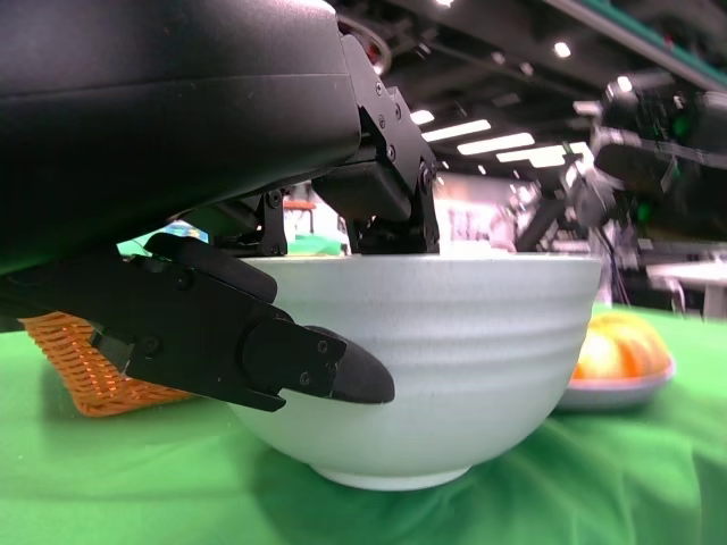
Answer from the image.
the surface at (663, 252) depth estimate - 9.2 ft
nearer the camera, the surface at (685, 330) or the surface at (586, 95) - The surface at (685, 330)
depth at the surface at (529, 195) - 7.6 ft
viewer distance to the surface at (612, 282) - 8.4 ft
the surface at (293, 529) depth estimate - 0.6 ft
